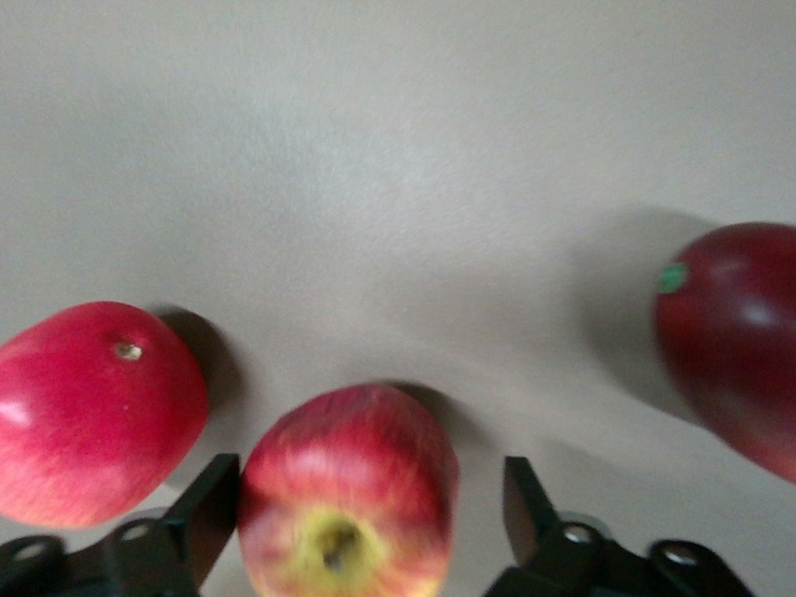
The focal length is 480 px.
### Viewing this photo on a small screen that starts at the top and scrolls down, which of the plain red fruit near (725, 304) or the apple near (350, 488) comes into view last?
the apple

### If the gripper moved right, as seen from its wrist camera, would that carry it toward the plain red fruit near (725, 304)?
yes

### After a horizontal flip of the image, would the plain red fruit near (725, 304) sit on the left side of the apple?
yes

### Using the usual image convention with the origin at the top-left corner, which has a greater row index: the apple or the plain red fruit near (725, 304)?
the apple

